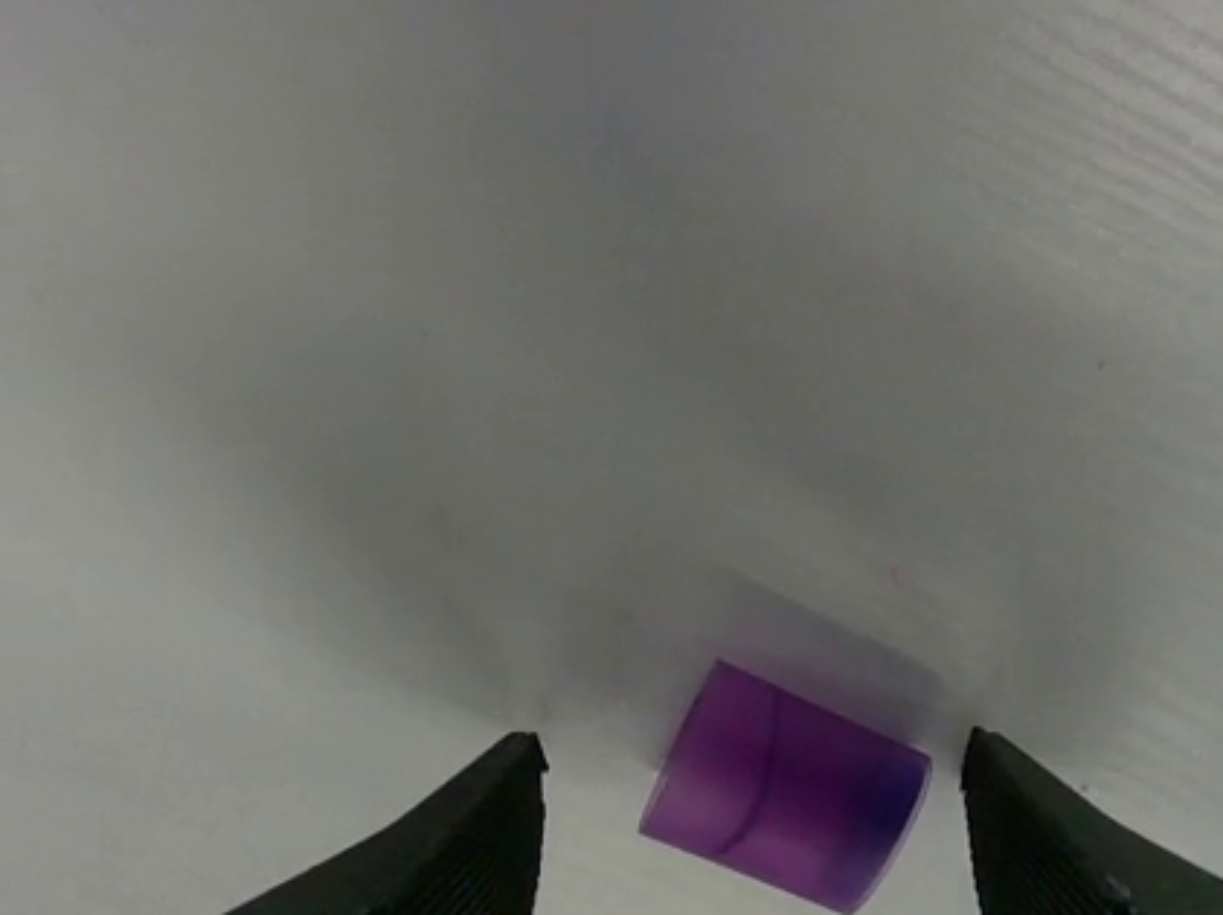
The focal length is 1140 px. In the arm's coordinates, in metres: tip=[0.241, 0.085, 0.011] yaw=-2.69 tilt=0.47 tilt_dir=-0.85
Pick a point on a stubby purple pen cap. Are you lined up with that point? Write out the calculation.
Stubby purple pen cap: pixel (788, 794)
Where the gripper would land: (751, 760)
Offset right in the image ~ 0.005 m
Offset up in the image ~ 0.000 m
Image right, in the arm's axes = (cos(yaw), sin(yaw)) = (cos(-2.69), sin(-2.69)) = (-0.900, -0.436)
Image up, in the arm's axes = (-sin(yaw), cos(yaw)) = (0.436, -0.900)
Move = offset right * image right + offset up * image up = 0.005 * (-0.900, -0.436) + 0.000 * (0.436, -0.900) = (-0.005, -0.002) m
Target = tip + move = (0.241, 0.085) + (-0.005, -0.002) = (0.236, 0.083) m
Distance to move = sqrt((-0.005)**2 + (-0.002)**2) = 0.005 m
Lined up (within 0.02 m)? 0.005 < 0.02, so yes
